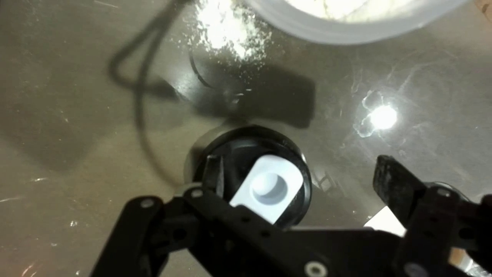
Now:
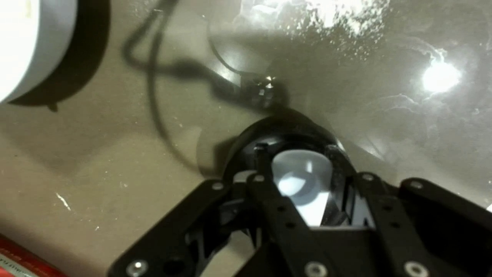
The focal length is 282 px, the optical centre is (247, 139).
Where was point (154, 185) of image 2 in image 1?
[34, 178]
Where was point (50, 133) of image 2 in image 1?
out of view
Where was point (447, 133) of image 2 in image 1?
[318, 162]
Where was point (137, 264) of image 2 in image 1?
on the gripper
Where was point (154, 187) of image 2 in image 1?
[34, 180]
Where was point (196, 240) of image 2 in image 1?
on the gripper
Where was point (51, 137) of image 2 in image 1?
out of view
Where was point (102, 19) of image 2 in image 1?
out of view
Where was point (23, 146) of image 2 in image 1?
out of view
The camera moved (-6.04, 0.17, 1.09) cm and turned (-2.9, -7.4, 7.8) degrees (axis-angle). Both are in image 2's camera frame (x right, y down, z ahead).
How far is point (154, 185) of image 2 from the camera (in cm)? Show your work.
In image 1: (34, 178)
Lens distortion: small
Without the rotation = (34, 178) rotated by (2.9, 7.4, -7.8) degrees = (93, 185)
Shift in x = 93 - 154 = -61 px
Pixels from centre = 93 - 247 = -154 px
Depth = (focal length * move right - pixels from centre * move ahead) / shift = (282 * (-6.04) - (-154) * 1.09) / (-61) = (-1703.28 - (-167.86)) / (-61) = -1535.42 / (-61) = 25.2 cm
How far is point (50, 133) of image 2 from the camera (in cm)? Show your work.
In image 1: out of view, so can't triangulate
Depth ~ 24.3 cm
